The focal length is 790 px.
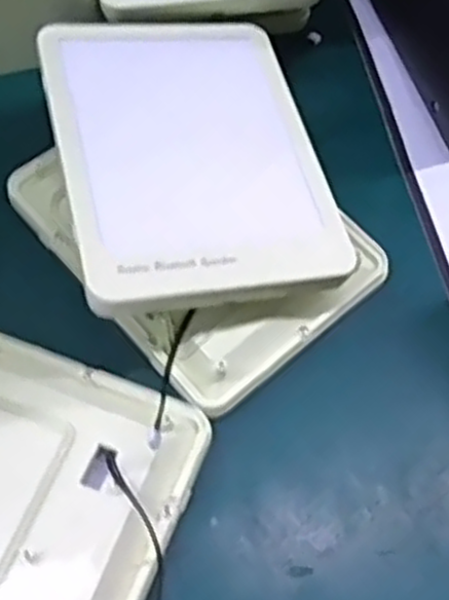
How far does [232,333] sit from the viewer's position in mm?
301

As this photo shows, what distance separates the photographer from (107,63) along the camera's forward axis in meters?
0.327

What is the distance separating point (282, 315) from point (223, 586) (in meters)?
0.100

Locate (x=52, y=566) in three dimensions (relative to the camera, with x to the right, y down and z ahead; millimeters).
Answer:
(-55, 86, 262)

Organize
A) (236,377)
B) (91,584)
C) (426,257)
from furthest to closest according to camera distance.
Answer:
(426,257), (236,377), (91,584)

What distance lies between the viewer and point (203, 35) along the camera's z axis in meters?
0.344

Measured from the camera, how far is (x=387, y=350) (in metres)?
0.317

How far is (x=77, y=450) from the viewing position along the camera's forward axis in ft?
0.914

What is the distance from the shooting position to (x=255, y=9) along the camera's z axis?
0.351 m

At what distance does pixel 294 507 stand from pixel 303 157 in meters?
0.137

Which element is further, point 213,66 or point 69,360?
point 213,66

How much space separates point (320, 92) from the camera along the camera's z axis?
371mm

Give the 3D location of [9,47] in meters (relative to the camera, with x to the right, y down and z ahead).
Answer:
(-0.096, -0.113, 0.359)

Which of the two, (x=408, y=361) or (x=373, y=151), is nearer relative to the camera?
(x=408, y=361)

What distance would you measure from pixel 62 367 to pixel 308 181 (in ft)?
0.391

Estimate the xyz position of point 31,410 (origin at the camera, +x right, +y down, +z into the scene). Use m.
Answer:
(-0.068, 0.039, 0.284)

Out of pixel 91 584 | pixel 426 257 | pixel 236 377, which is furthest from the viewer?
pixel 426 257

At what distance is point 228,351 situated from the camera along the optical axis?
29.7 cm

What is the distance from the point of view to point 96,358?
0.302m

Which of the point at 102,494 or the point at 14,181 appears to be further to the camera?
the point at 14,181

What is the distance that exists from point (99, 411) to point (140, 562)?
0.054 m

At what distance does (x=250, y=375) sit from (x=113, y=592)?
8.9cm

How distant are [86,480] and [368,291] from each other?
13.1 centimetres
